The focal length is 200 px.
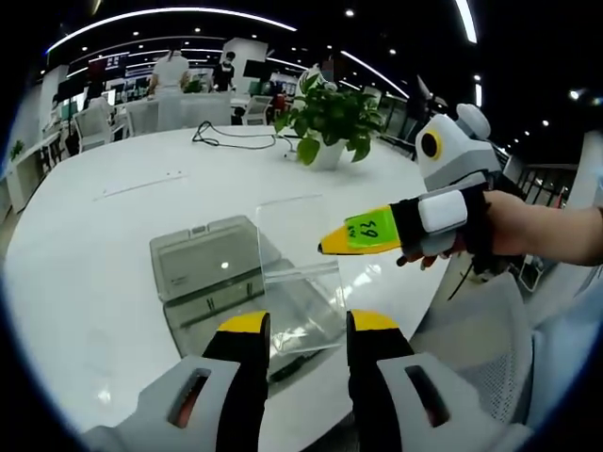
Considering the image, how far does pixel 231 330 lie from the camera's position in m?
0.079

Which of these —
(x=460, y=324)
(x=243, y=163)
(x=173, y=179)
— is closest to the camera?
(x=460, y=324)

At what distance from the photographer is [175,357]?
14.2 cm

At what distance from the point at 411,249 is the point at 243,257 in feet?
0.671

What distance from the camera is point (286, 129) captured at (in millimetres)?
1093

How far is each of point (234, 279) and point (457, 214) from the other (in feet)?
0.717

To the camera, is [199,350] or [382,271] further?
[382,271]

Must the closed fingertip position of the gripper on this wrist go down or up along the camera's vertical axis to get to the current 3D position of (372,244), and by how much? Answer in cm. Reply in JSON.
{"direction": "up", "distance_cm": 4.7}

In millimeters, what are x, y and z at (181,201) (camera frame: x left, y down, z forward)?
(260, -50, 353)

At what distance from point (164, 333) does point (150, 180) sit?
40.2cm

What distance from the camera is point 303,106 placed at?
557mm

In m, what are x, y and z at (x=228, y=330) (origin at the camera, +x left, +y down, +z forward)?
(0.037, 0.050, 0.080)

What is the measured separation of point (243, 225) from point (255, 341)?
0.245m

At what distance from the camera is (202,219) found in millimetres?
326

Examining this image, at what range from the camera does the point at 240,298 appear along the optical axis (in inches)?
8.90

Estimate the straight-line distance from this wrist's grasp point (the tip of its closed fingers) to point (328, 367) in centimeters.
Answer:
12.5

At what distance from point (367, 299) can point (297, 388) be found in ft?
0.551

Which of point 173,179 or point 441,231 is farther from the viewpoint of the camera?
point 173,179

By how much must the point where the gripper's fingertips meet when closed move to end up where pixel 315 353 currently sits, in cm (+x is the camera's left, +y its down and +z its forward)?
(-0.5, 6.1, 4.2)

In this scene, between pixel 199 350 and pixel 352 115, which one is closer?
pixel 199 350

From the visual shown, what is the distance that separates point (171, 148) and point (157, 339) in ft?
2.200

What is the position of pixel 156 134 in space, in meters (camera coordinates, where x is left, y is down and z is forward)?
(0.727, -0.442, 0.687)

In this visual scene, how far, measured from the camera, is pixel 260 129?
3.250 feet

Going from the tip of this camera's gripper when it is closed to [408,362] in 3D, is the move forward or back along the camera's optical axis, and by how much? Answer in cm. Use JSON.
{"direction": "back", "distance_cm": 6.3}

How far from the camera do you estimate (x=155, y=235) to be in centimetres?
26.3

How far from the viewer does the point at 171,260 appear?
21.1 centimetres

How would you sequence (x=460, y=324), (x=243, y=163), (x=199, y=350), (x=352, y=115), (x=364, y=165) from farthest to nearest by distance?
(x=364, y=165) → (x=243, y=163) → (x=352, y=115) → (x=460, y=324) → (x=199, y=350)
